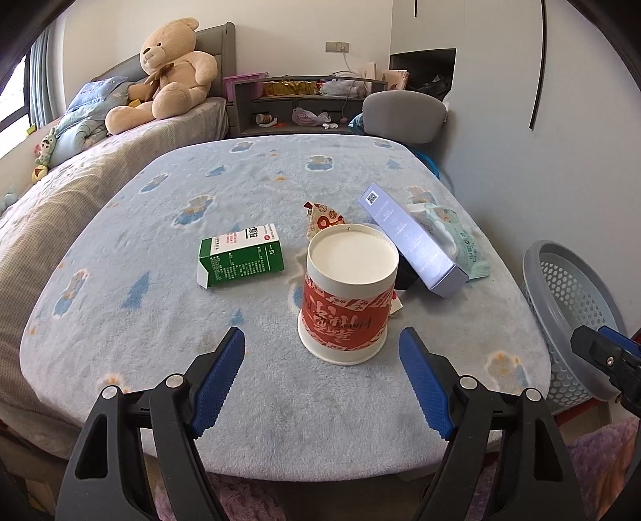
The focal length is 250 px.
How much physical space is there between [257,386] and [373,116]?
0.97 metres

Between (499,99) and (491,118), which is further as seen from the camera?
(491,118)

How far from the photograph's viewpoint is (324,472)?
11.6 cm

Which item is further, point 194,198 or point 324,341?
point 194,198

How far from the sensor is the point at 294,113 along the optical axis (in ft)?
3.87

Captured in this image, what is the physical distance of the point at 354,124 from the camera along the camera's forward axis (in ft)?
3.05

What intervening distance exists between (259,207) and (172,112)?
102.3cm

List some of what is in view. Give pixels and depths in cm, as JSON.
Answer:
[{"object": "fleece-covered table", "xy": [160, 320], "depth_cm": 18.7}]

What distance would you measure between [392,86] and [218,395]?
6.039 ft

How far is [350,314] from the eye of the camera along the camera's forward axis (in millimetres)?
135

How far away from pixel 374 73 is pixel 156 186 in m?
1.43

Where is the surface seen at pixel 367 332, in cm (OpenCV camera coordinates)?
(2.8, 3.6, 14.9)

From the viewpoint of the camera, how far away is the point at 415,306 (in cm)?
20.7

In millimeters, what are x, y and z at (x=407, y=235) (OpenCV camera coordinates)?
(79, -35, 216)

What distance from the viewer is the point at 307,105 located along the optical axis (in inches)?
50.54

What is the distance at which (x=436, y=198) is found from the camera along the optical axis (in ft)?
1.15

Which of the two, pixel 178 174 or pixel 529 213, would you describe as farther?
pixel 529 213

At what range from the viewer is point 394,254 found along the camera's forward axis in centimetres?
13.6
